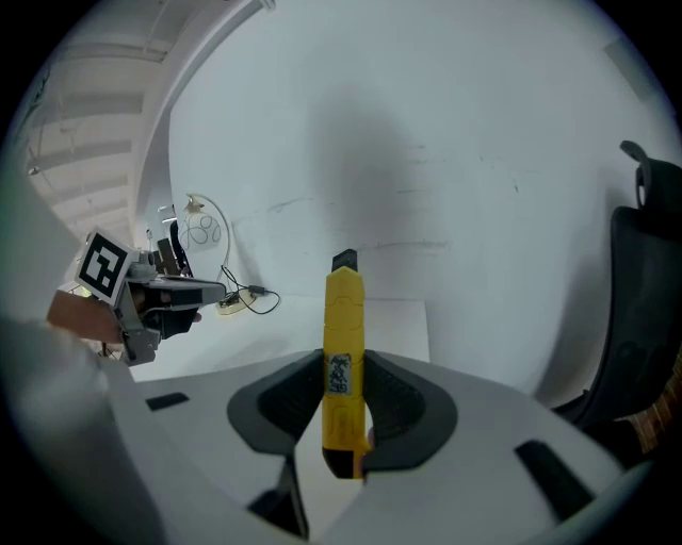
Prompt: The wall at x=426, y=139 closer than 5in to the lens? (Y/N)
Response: N

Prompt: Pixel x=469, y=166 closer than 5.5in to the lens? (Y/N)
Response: N

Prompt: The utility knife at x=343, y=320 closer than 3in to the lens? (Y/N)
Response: N

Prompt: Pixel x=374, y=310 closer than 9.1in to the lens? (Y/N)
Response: N

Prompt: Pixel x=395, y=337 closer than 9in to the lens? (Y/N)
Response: N

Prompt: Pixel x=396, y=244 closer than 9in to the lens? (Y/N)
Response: N

